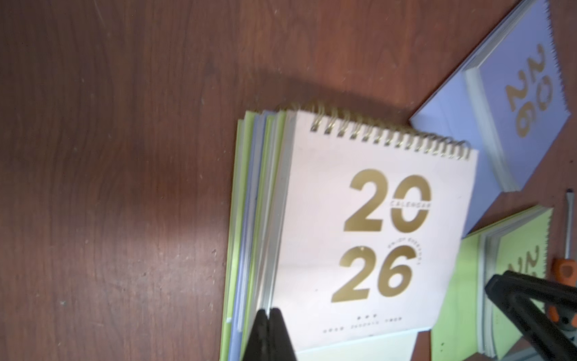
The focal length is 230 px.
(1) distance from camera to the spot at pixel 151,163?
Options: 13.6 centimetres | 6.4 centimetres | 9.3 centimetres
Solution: 13.6 centimetres
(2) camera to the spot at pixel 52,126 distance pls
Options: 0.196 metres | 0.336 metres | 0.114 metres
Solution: 0.114 metres
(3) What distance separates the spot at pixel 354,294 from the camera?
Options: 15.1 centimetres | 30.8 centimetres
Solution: 15.1 centimetres
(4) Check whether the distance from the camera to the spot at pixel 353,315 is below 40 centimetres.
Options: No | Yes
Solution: Yes
